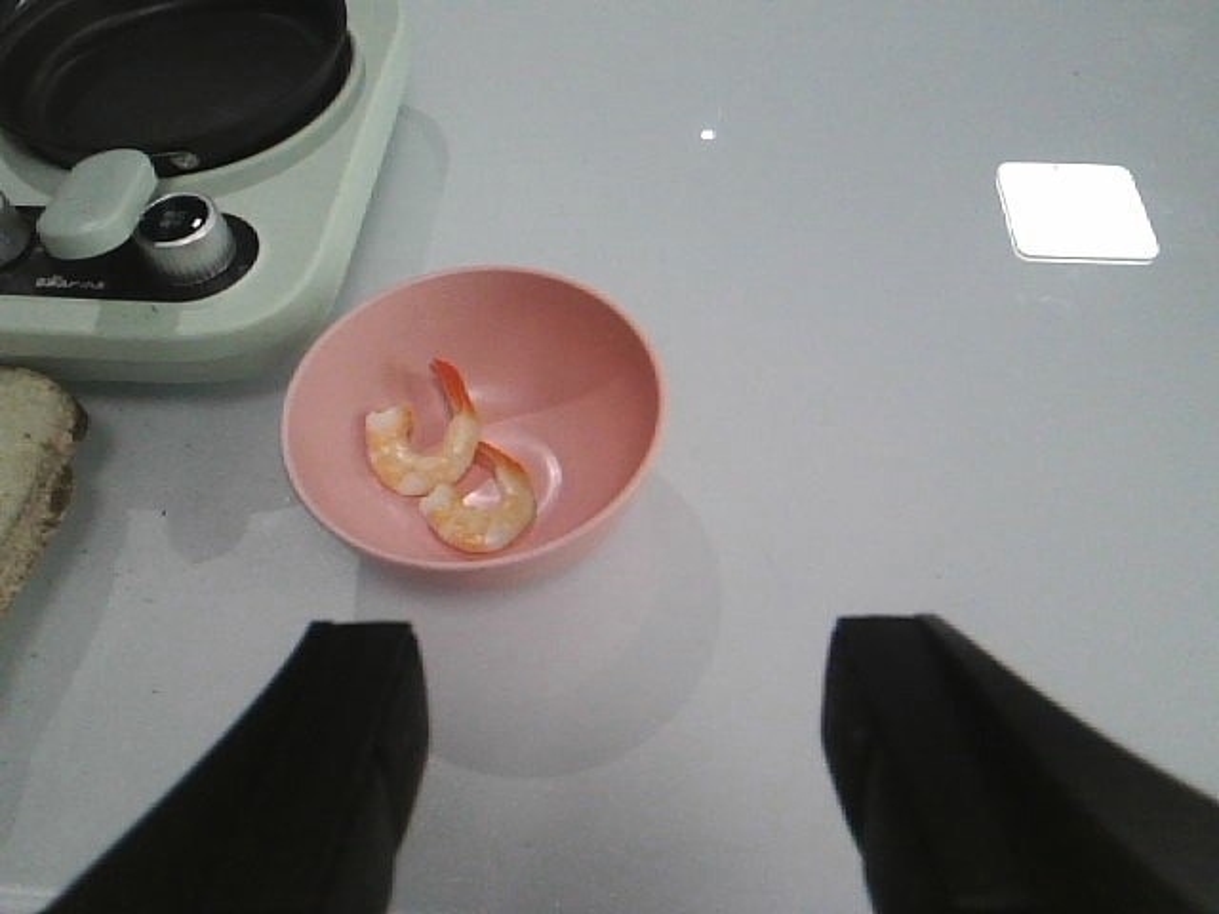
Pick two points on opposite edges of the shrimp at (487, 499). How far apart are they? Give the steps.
True span ≈ 4.4 cm
Opposite edges: (444, 542), (522, 466)
Span in the image = √((522 - 444)² + (542 - 466)²) = 109 px
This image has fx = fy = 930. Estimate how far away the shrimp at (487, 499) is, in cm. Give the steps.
Distance = focal length · true span / span in the image = 930 · 4.4 / 109 = 37.5 cm
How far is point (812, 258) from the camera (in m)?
0.45
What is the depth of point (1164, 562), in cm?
35.2
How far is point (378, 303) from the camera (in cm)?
36.2
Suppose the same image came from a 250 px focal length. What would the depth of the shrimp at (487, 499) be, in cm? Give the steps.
Distance = focal length · true span / span in the image = 250 · 4.4 / 109 = 10.1 cm
